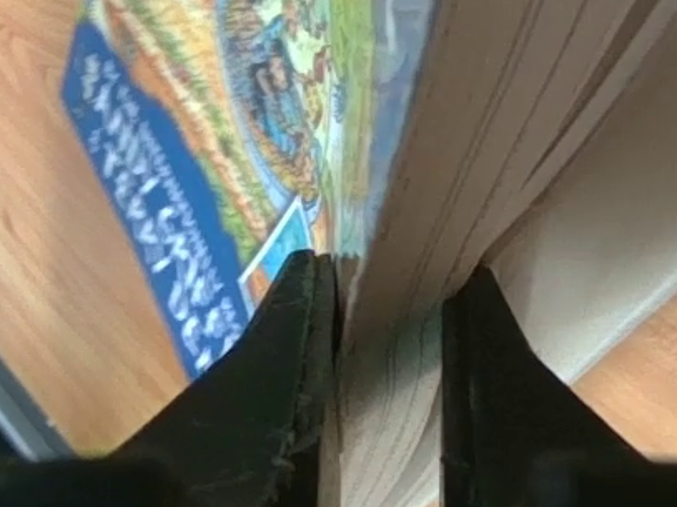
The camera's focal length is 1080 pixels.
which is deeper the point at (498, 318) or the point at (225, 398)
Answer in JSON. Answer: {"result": "point at (498, 318)"}
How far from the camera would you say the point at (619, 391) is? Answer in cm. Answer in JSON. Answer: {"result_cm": 18.5}
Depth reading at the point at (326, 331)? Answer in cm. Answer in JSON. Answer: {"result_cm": 11.8}
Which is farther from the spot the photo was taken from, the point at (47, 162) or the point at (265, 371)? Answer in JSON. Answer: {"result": "point at (47, 162)"}
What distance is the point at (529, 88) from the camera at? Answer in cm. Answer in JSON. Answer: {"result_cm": 10.5}
